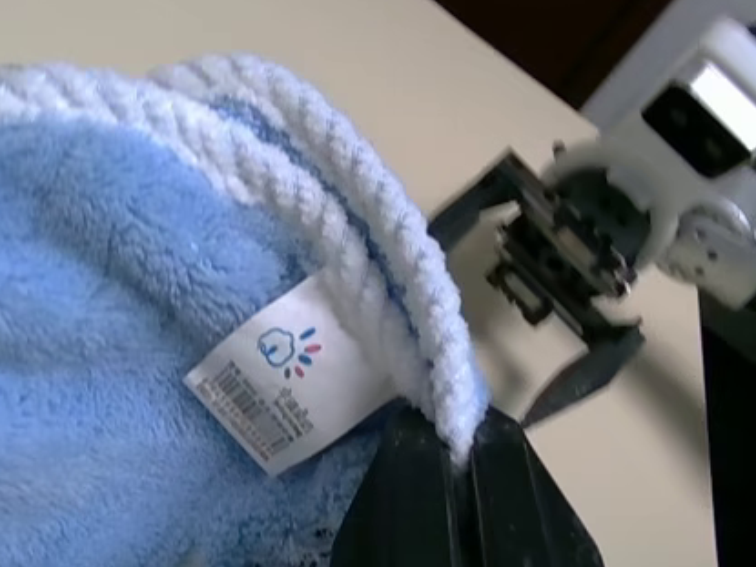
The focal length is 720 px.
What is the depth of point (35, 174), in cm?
11.8
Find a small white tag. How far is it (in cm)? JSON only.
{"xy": [290, 381], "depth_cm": 12.5}
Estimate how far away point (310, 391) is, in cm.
12.5
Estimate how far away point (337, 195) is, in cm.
12.3
